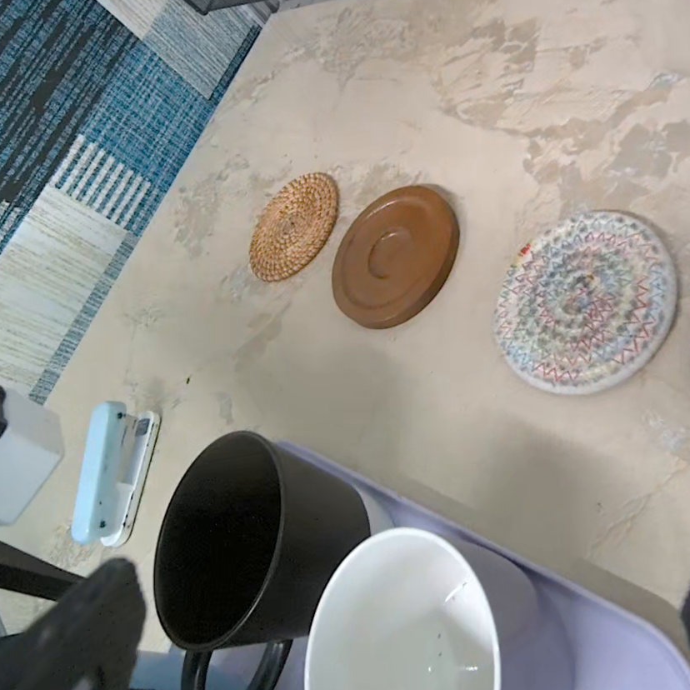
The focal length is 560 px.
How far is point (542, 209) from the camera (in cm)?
37.4
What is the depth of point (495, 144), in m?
0.424
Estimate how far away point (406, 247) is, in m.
0.420
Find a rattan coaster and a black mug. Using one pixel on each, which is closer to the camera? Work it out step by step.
Rattan coaster: pixel (298, 216), depth ≈ 52.2 cm
Black mug: pixel (253, 539), depth ≈ 31.3 cm
Compare the depths: 31.3 < 52.2
Closer to the camera: black mug
